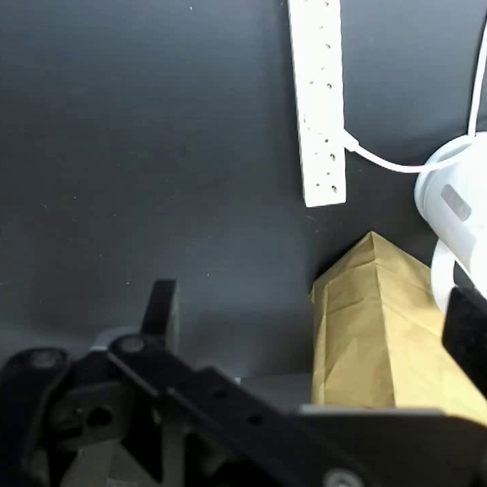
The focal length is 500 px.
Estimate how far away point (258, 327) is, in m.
0.778
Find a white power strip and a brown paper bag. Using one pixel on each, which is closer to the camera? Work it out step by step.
White power strip: pixel (318, 156), depth ≈ 60.0 cm
Brown paper bag: pixel (385, 366), depth ≈ 48.8 cm
Compare the depths: 48.8 < 60.0
Closer: brown paper bag
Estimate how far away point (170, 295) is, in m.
0.145
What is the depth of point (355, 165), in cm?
63.4
